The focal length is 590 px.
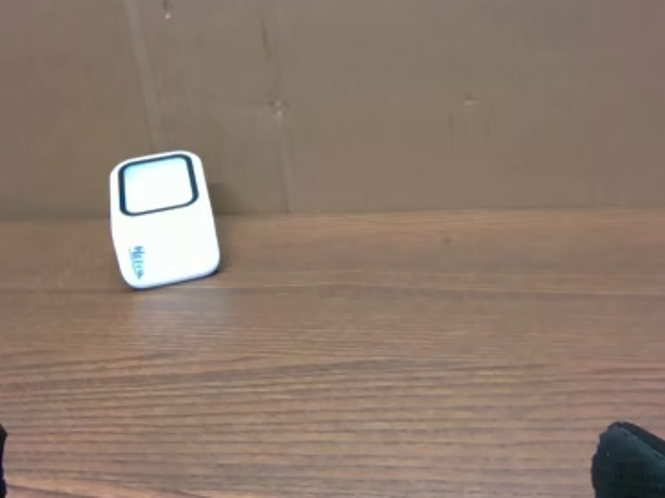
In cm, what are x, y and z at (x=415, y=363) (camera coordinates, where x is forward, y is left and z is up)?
(40.5, -5.6, -7.8)

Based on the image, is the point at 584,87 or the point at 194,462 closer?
the point at 194,462

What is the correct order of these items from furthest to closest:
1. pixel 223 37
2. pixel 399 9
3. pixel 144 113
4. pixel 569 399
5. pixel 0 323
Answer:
pixel 144 113
pixel 223 37
pixel 399 9
pixel 0 323
pixel 569 399

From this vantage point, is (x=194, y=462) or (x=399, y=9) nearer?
(x=194, y=462)

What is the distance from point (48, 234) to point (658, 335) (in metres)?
0.619

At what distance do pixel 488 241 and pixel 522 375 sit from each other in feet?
0.633

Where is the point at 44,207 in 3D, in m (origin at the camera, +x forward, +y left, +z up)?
(0.720, 0.360, 0.052)

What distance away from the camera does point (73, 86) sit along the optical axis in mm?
637

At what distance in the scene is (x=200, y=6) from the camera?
576 mm

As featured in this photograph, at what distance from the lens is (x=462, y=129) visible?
588 millimetres

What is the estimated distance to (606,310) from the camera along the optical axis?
440 millimetres

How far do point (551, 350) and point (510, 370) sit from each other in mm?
37

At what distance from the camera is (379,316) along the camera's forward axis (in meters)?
0.461

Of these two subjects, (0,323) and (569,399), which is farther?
(0,323)

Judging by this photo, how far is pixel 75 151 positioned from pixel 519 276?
0.511 meters

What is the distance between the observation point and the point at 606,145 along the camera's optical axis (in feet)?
1.880

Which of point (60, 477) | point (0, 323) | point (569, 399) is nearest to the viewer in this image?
point (60, 477)

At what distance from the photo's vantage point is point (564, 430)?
0.341 m

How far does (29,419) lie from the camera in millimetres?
386

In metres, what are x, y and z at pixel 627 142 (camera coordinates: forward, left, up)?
(0.568, -0.283, 0.103)

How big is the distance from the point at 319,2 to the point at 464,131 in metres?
0.189

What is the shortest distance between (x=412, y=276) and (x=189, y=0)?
350mm

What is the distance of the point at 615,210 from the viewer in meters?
0.590
